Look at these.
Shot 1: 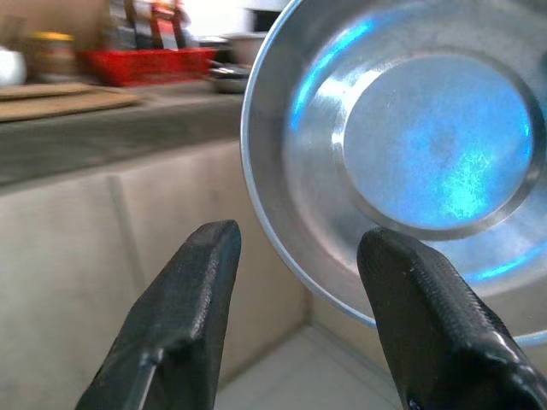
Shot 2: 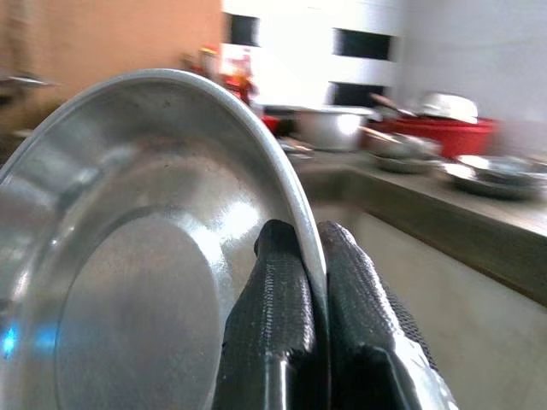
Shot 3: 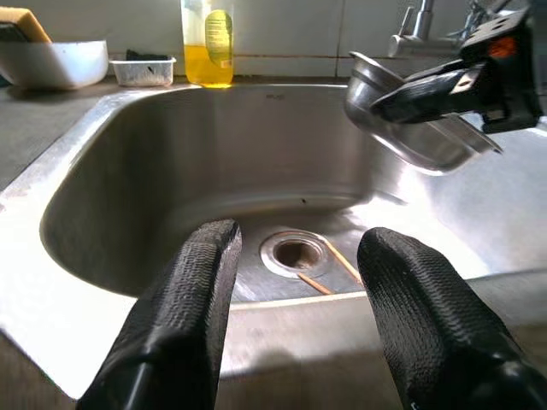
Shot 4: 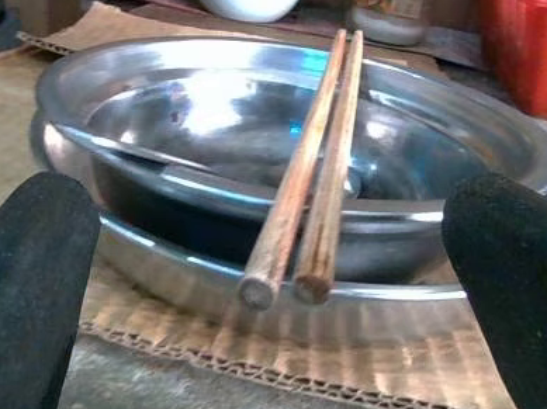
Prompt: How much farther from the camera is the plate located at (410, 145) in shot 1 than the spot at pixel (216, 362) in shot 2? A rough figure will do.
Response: 5 cm

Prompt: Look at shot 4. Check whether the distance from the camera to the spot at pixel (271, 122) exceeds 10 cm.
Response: yes

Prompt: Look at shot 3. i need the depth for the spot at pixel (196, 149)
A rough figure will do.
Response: 50 cm

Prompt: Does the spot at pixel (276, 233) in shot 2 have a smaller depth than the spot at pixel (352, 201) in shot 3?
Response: yes

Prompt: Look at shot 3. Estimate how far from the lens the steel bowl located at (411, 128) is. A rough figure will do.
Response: 27 cm

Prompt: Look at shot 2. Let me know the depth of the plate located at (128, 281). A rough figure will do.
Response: 14 cm

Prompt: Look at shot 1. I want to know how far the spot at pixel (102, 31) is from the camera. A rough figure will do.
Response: 86 cm

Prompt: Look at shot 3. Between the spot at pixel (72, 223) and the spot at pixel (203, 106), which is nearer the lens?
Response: the spot at pixel (72, 223)

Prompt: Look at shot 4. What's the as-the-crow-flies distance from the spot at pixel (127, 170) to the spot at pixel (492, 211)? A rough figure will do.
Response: 8 cm

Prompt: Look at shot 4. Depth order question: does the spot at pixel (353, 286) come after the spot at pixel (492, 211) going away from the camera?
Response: yes

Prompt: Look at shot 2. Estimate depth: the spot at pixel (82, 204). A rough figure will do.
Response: 17 cm

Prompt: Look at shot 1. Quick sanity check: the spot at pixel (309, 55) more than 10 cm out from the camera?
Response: yes

